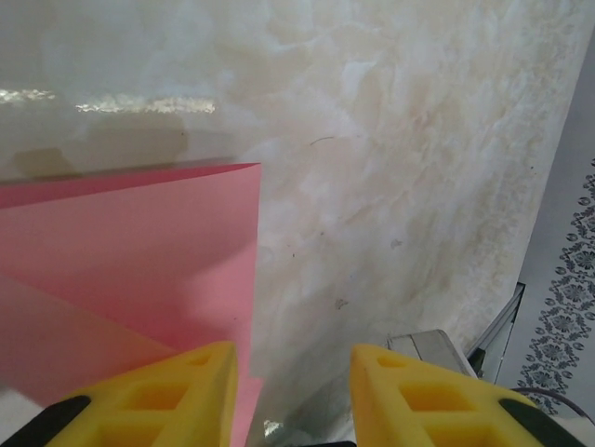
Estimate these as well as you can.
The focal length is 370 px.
At what distance from the camera does the marbled tabletop at x=390, y=186 appear?
A: 14.6 in B: 28.6 in C: 7.5 in D: 55.8 in
=> C
What distance is the surface at x=295, y=89 from the camera at?
A: 4.9 in B: 1.5 in C: 2.2 in D: 3.3 in
=> A
Now determine: the surface at x=340, y=388 or the surface at x=121, y=90, which is farther from the camera?
A: the surface at x=340, y=388 B: the surface at x=121, y=90
=> A
Estimate how far from the lens the surface at x=497, y=395 is.
A: 2.5 in B: 1.1 in C: 0.8 in D: 1.7 in
=> A
What distance separates the surface at x=389, y=39 from the camera?
A: 6.0 in B: 11.9 in
=> A
In terms of distance to the camera, which is greater: the surface at x=458, y=97 or the surface at x=278, y=174?
A: the surface at x=278, y=174 B: the surface at x=458, y=97
=> B
